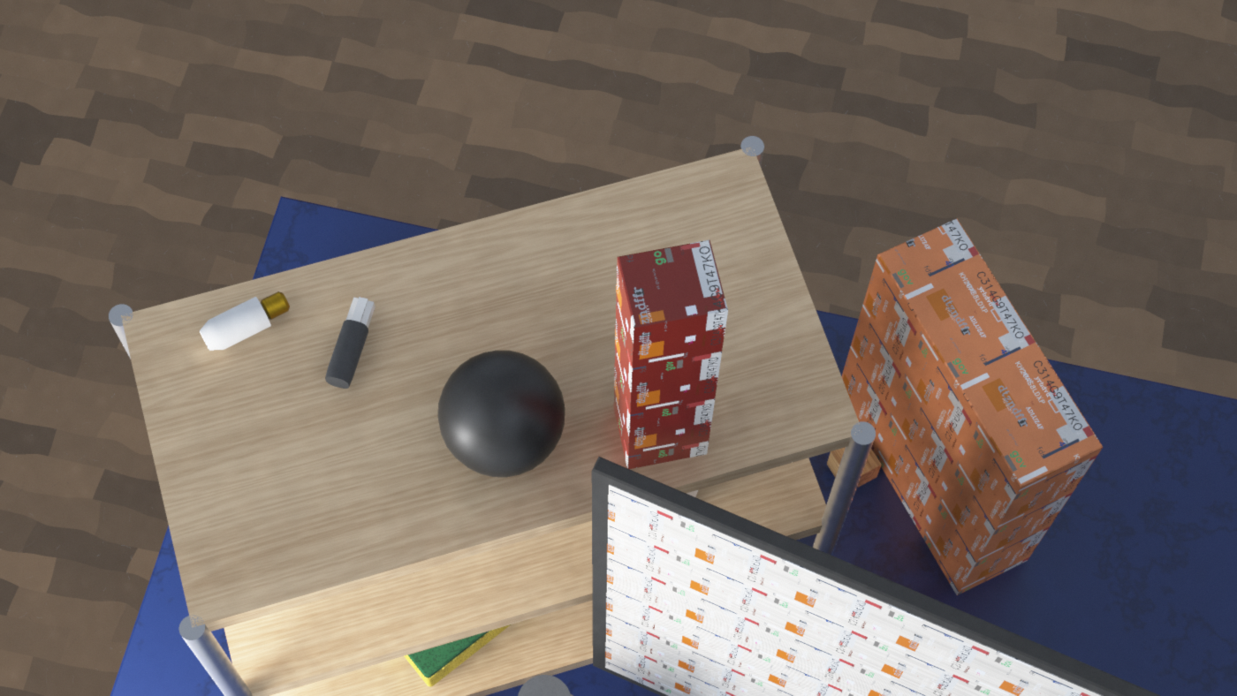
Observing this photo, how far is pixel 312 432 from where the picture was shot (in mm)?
1054

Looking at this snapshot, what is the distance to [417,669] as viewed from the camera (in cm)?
128.7

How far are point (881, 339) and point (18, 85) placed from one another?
1615 millimetres

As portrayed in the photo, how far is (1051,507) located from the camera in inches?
48.73

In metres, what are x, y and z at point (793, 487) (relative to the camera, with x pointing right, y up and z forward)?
(0.108, -0.086, 1.203)

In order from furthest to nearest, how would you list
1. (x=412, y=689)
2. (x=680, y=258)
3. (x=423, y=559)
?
(x=412, y=689) > (x=423, y=559) > (x=680, y=258)

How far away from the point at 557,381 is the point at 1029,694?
30.8 cm

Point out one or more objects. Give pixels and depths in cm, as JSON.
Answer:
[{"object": "ball", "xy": [501, 413], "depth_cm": 99.0}, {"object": "box", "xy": [667, 351], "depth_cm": 91.1}]

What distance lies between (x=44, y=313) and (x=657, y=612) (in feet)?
5.018

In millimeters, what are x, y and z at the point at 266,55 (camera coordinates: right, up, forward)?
(-461, 383, 2553)

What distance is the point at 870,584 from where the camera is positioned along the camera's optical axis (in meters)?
0.888

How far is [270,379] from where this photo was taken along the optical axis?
1.066m

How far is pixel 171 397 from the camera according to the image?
3.481 ft

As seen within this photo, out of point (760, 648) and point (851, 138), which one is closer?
point (760, 648)

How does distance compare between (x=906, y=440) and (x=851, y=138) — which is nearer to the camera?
(x=906, y=440)

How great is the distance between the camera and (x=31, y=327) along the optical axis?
239.2cm

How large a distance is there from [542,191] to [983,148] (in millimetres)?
569

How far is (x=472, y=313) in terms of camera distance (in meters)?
1.083
